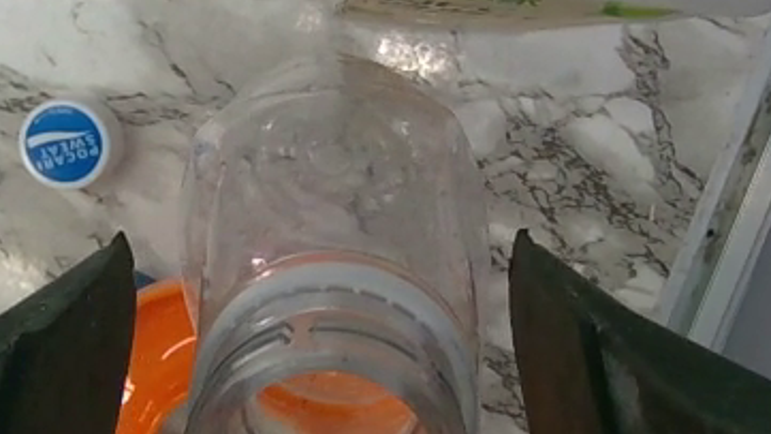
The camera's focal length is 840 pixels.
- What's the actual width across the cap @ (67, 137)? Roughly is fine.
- about 3 centimeters
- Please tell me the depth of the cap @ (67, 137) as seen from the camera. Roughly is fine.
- about 26 centimeters
